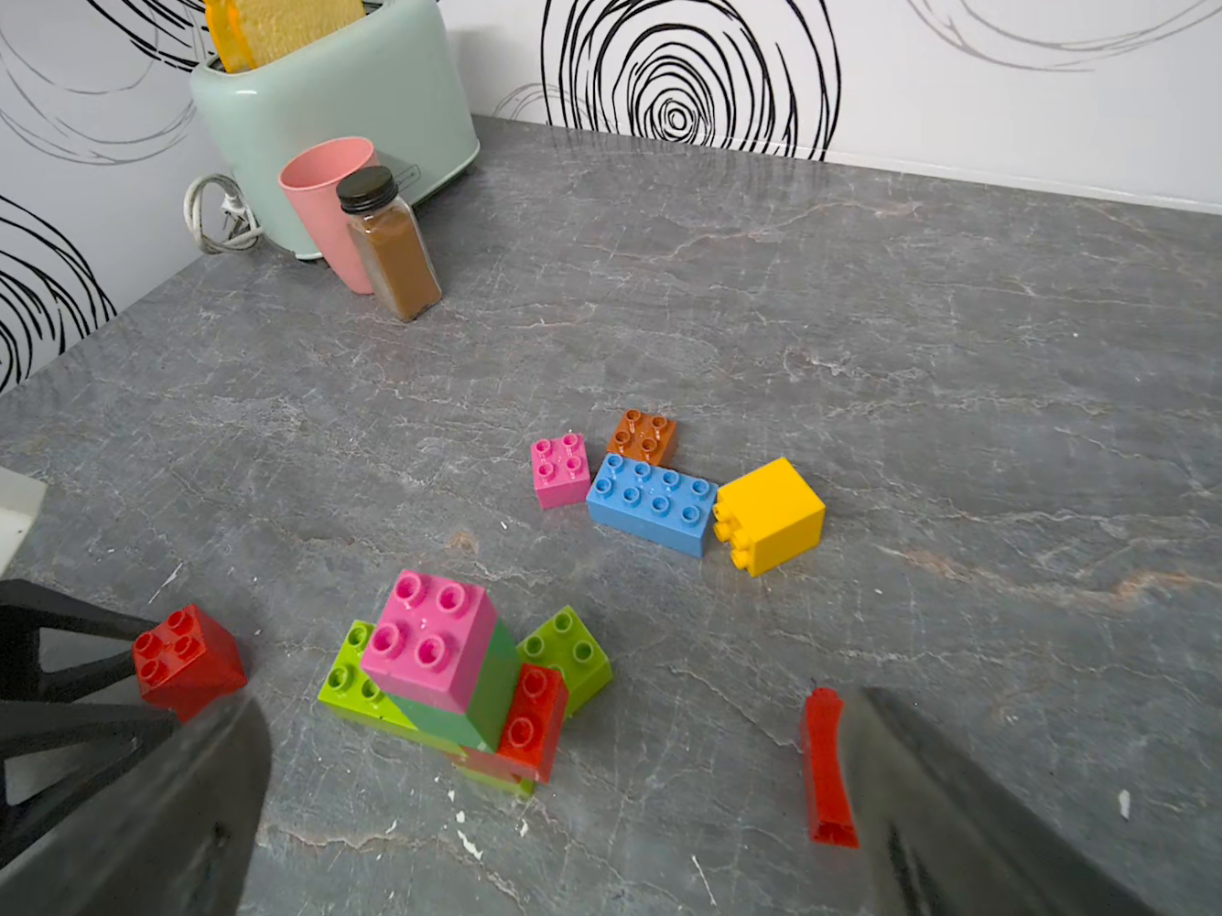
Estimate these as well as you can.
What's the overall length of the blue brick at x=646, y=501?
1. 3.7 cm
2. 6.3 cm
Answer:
2.
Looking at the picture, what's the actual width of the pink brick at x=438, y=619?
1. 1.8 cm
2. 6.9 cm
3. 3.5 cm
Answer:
3.
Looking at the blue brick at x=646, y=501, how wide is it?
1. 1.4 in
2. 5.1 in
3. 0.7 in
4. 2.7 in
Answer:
1.
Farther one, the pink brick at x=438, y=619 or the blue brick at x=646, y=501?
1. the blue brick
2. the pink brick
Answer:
1.
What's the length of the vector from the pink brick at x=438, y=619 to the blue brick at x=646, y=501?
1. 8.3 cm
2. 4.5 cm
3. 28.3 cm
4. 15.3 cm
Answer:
4.
